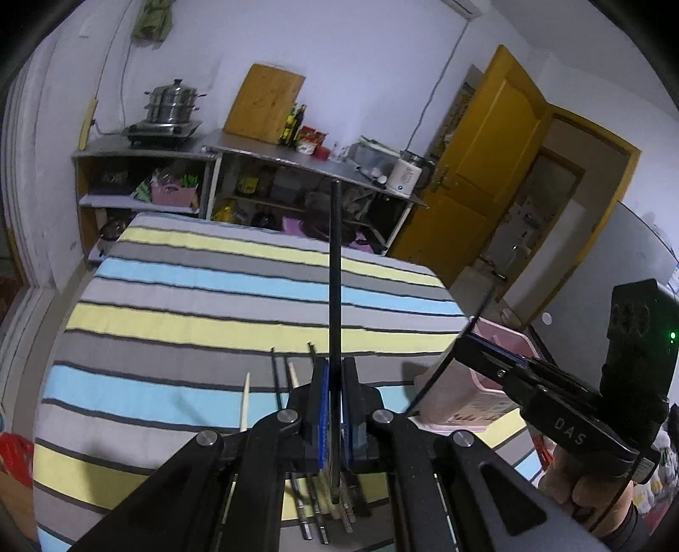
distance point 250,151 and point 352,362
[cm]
112.1
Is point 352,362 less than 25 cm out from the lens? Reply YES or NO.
YES.
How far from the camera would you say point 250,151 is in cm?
94.8
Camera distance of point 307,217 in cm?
143.6
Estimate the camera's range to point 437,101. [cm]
129.0
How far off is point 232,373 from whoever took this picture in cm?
27.7
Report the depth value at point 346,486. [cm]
22.1
